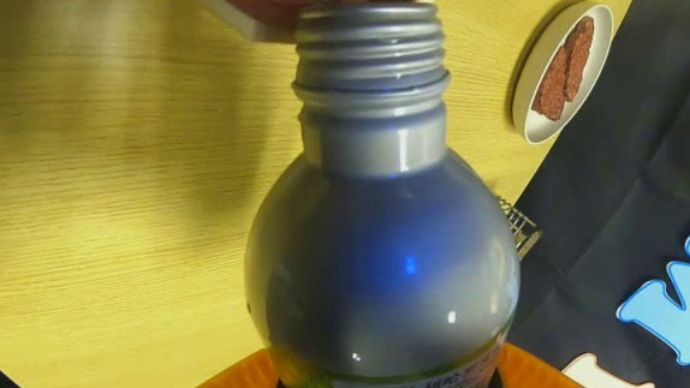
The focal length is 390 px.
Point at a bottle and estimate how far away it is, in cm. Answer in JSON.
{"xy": [382, 263], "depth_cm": 7.0}
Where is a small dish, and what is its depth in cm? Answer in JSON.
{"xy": [537, 129], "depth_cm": 50.6}
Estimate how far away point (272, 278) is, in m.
0.077
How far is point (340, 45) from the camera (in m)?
0.066
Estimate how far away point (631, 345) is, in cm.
70.4
